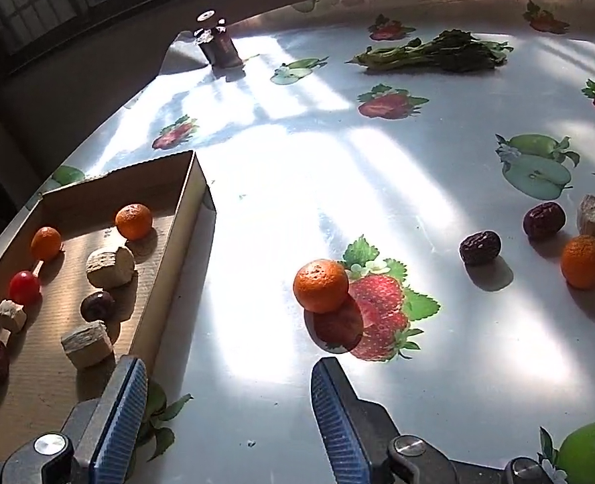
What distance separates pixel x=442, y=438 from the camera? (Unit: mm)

173 millimeters

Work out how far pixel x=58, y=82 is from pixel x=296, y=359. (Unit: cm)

185.4 centimeters

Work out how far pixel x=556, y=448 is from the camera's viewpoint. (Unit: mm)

150 millimeters

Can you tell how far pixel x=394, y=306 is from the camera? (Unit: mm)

236 millimeters

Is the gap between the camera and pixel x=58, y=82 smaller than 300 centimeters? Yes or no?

yes

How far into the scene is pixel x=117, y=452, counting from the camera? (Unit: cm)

7.3 centimeters

